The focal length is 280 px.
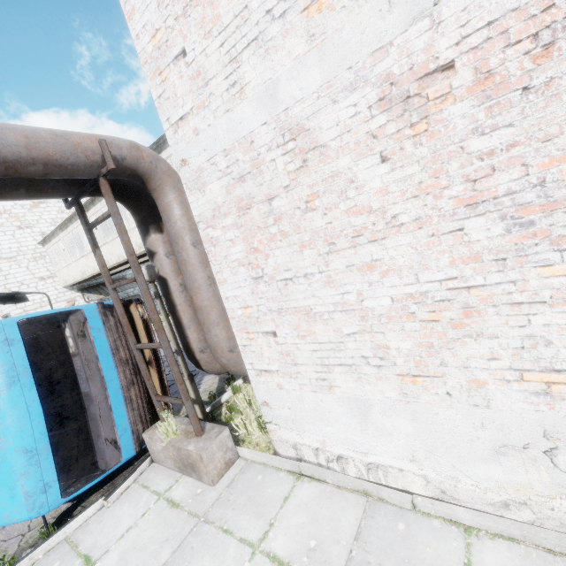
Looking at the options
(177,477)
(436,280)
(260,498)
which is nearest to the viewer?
(436,280)

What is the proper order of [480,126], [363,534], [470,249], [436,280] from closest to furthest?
[480,126], [470,249], [436,280], [363,534]

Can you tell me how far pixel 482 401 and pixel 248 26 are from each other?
13.7 ft

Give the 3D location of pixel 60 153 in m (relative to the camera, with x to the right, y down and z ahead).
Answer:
(-2.72, -1.58, 3.46)

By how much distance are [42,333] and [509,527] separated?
675 centimetres

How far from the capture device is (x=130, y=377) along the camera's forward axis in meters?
5.42

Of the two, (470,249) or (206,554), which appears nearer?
(470,249)

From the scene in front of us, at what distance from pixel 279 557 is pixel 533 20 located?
4992mm

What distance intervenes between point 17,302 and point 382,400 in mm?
5758

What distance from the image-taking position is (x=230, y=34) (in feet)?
9.43

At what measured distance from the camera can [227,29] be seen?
9.43 feet

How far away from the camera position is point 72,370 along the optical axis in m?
5.38

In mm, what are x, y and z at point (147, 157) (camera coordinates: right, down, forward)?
(-2086, -1922, 4348)

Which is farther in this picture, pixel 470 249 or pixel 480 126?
pixel 470 249

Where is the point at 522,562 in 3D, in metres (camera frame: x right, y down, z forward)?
(2.04, 2.38, 2.41)

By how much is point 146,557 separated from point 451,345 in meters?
4.35

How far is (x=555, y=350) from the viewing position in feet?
7.13

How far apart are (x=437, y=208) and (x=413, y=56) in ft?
3.77

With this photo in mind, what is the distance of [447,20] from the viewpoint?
1976 millimetres

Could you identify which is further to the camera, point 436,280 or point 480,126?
point 436,280

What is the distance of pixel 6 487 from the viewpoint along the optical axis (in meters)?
3.85

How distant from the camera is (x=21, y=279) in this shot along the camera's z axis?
16.9 meters

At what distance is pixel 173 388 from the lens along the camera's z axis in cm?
833
